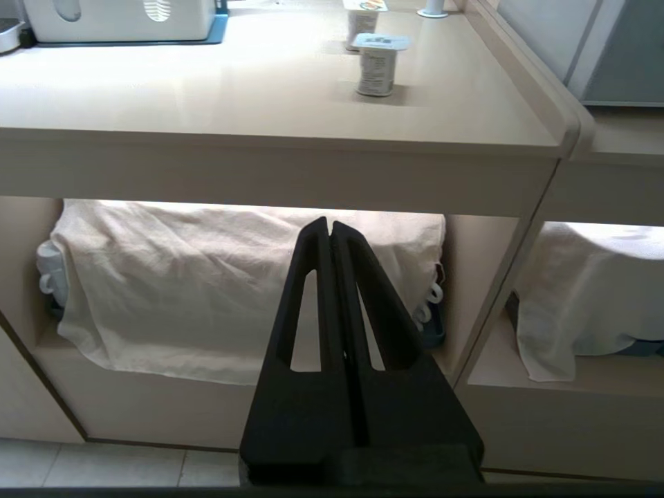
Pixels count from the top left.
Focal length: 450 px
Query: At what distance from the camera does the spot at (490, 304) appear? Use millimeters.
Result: 709 mm
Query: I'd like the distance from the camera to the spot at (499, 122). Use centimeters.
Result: 54.6 cm
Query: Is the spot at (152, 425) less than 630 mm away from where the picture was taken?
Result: No
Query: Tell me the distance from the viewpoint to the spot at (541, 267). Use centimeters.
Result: 87.5 cm
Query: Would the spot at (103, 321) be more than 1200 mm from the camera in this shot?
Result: No
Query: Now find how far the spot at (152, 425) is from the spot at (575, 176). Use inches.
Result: 38.8 in
